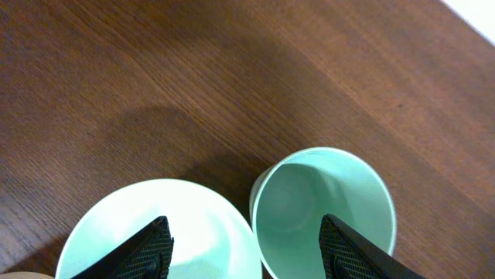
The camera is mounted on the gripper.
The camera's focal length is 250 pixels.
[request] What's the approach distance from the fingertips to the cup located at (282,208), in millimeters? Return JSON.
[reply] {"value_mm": 93}
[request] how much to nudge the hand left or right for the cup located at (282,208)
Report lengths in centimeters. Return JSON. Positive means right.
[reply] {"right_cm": 2.9}
